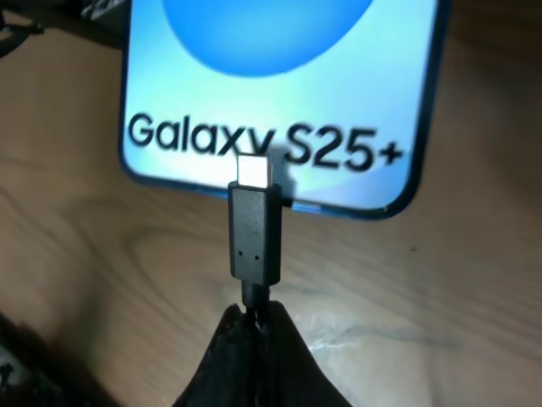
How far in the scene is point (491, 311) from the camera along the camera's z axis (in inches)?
9.18

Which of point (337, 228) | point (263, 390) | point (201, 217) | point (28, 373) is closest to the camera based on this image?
point (263, 390)

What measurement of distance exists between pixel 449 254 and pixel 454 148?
0.228 ft

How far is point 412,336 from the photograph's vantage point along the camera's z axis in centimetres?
25.1

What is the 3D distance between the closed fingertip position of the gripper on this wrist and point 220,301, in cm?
22.8

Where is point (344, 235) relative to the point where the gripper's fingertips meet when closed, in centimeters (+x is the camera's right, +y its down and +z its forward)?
(6.1, -1.1, 17.9)

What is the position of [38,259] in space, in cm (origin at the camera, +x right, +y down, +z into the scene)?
(-28.1, 6.8, 42.2)

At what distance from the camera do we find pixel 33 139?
44.3 centimetres

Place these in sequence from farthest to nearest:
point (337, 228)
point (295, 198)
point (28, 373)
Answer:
point (28, 373) > point (337, 228) > point (295, 198)

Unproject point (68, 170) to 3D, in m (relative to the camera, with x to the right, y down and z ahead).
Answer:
(-0.237, -0.039, 0.410)

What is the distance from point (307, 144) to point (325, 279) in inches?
8.34

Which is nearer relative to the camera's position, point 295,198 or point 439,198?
point 295,198

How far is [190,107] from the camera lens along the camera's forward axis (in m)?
0.088

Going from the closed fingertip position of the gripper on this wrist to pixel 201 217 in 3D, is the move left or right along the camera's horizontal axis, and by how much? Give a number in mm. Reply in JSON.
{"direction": "left", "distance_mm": 56}

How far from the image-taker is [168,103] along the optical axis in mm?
90

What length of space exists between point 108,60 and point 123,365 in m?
0.325

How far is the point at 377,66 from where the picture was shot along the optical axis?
7.3 centimetres

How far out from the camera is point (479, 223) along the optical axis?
0.239 meters

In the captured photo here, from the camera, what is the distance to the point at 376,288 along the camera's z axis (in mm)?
262

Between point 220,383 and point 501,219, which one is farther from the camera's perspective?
point 501,219

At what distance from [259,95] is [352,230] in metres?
0.204

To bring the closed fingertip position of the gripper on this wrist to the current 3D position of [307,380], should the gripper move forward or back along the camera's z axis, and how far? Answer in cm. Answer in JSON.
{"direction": "back", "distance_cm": 3.2}

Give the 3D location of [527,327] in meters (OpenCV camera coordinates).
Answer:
(0.151, 0.073, 0.225)

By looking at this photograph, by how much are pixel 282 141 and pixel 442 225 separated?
0.657ft

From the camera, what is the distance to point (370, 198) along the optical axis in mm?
76

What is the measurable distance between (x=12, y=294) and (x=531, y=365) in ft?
1.729

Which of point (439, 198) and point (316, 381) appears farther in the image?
point (439, 198)
